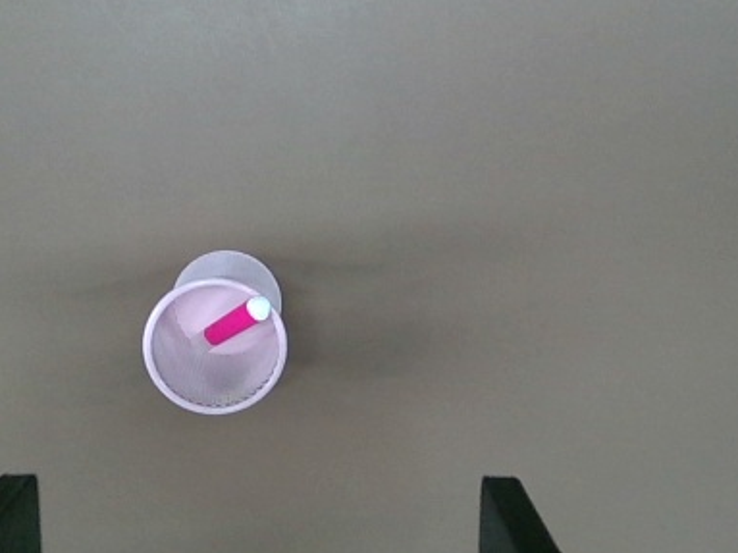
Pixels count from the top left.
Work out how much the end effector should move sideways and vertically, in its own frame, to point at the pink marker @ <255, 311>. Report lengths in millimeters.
24 to the left, then 26 down
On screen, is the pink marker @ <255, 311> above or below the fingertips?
above
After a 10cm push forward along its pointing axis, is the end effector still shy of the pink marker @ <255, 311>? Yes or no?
yes
